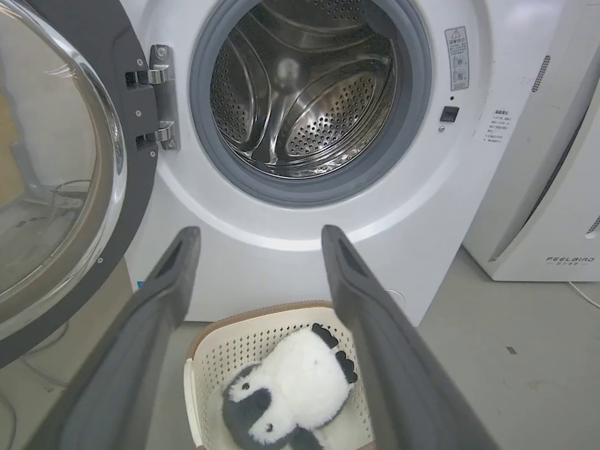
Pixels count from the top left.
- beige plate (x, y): Beige plate not visible.
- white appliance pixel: (577, 187)
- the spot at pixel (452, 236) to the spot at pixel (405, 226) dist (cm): 9
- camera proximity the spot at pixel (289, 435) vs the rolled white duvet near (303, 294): No rolled white duvet in this image.
